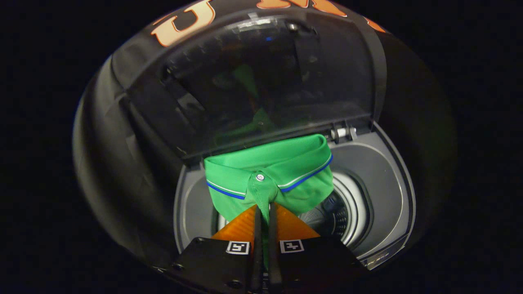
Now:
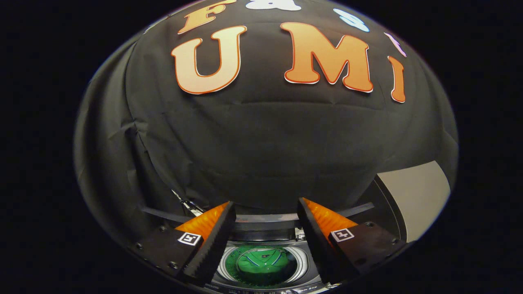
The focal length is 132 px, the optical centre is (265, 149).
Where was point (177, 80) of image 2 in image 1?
[160, 44]
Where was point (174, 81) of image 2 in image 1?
[158, 47]
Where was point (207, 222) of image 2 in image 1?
on the gripper
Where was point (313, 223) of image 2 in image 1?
on the gripper
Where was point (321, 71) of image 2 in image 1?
out of view
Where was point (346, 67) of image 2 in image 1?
out of view
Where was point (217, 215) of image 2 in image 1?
on the gripper
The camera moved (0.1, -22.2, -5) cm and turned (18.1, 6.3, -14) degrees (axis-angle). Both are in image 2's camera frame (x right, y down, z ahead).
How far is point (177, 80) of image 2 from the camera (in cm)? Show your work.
Match in image 1: (160, 44)
Lens distortion: too large to triangulate
Estimated depth: about 36.3 cm
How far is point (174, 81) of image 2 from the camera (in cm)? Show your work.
Match in image 1: (158, 47)
Lens distortion: too large to triangulate
Estimated depth: about 36.8 cm
